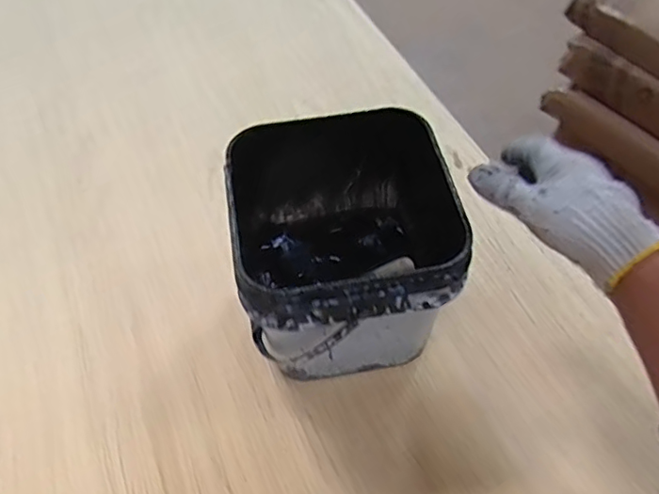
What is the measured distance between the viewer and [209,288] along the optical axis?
0.675m

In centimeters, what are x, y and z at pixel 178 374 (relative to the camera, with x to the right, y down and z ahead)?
(-16.6, 14.1, 61.0)

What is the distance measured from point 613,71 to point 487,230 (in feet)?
1.792

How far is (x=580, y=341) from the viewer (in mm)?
627

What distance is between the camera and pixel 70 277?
69.3 cm

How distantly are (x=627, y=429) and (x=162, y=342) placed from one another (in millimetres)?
508

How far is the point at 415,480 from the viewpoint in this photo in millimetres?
543

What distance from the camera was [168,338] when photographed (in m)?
0.638

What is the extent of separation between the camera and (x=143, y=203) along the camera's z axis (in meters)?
0.757

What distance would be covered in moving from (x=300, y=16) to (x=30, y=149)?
48.7 cm

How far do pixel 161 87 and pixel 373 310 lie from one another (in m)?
0.595

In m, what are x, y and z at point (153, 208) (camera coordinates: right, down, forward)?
(-0.234, -0.050, 0.753)

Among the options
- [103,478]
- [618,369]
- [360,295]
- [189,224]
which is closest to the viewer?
[360,295]

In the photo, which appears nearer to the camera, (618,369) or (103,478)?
(103,478)

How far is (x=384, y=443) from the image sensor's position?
1.847 ft

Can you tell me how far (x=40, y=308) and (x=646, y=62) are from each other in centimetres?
103.0

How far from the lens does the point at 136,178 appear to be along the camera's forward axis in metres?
0.785

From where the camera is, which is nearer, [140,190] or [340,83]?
[140,190]

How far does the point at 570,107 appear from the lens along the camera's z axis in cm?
113.6

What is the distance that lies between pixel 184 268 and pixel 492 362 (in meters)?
0.380

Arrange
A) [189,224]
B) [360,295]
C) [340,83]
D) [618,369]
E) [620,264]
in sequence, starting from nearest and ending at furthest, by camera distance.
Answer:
1. [620,264]
2. [360,295]
3. [618,369]
4. [189,224]
5. [340,83]

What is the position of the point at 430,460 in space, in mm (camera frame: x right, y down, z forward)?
(101, 214, 552)
